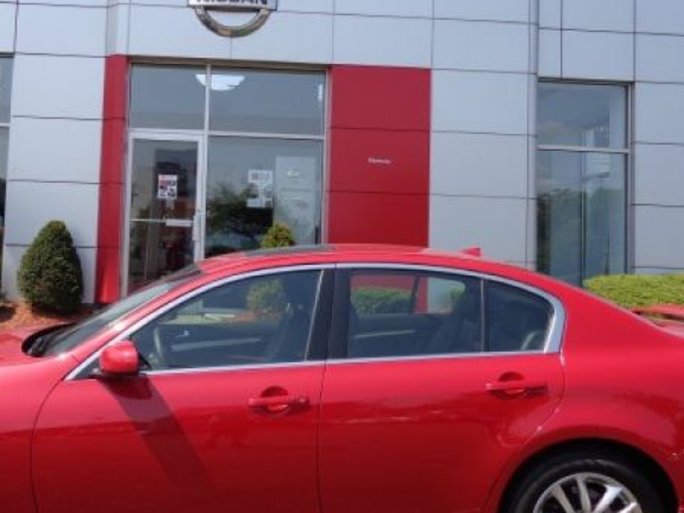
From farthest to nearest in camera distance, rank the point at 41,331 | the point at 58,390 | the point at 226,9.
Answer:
the point at 226,9, the point at 41,331, the point at 58,390

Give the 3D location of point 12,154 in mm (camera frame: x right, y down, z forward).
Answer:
(-4743, -1461, 11056)

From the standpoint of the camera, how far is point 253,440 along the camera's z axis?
3.36 metres

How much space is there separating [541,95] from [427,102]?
207cm

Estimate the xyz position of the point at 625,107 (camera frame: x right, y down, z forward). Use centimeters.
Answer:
(435, -234, 1301)

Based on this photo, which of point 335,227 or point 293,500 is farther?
point 335,227

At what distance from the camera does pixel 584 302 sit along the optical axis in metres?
3.90

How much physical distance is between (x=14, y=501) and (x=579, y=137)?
446 inches

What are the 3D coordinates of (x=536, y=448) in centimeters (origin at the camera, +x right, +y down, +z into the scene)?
(81, 80, 358)

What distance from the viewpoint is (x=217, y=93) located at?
11.5 meters

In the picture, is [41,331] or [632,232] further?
[632,232]

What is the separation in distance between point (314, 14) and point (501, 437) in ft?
29.9

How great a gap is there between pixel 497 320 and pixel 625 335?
57 centimetres

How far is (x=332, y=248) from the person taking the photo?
13.2ft

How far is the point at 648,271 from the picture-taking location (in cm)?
1282

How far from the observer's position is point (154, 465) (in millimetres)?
3304

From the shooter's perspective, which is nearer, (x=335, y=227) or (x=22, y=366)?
(x=22, y=366)

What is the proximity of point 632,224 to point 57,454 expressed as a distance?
1117cm

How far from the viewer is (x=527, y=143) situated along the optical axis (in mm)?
12228

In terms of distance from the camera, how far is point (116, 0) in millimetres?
11045

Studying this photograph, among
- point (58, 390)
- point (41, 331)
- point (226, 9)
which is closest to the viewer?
point (58, 390)

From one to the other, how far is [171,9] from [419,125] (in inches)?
157

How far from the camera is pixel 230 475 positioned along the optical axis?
3365 millimetres
